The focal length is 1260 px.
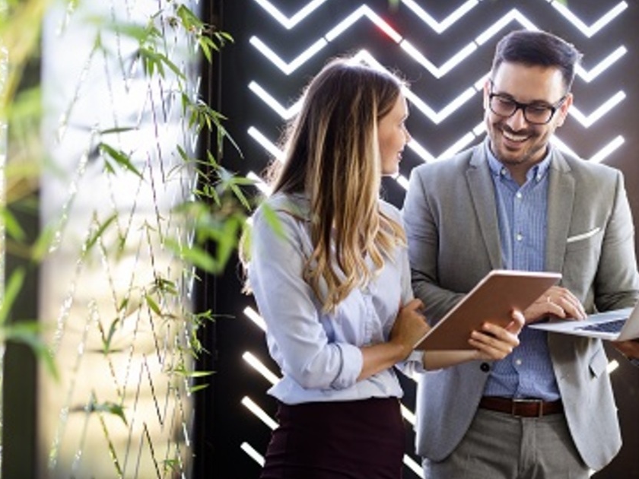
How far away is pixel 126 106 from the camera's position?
7.30 ft

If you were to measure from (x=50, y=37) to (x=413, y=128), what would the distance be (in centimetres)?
255

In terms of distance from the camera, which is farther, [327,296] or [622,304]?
[622,304]

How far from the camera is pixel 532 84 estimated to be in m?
2.83

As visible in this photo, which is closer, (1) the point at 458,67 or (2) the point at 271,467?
(2) the point at 271,467

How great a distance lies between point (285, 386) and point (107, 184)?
1.93 ft

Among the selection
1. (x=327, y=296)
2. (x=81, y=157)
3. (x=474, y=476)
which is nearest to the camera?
(x=81, y=157)

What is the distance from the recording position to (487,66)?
401cm

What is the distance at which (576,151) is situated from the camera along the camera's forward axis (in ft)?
13.3

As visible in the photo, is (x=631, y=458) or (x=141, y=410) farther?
(x=631, y=458)

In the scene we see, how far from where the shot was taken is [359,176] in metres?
2.36

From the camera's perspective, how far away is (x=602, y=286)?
114 inches

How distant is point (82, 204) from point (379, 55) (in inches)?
90.7

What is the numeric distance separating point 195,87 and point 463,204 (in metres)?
1.02

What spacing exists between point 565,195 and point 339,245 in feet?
2.48

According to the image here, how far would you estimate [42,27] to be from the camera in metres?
1.51

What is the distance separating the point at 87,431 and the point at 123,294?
309 millimetres

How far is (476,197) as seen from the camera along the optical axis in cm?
287

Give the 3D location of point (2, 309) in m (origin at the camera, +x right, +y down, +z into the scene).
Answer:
(-0.37, 0.08, 1.45)

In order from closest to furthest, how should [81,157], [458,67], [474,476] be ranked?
[81,157]
[474,476]
[458,67]

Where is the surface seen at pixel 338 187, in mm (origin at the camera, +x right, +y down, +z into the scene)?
(36, -97, 2349)

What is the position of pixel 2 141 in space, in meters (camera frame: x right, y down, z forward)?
(-0.39, -0.12, 1.54)

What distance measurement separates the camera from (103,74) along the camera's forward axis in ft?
6.42
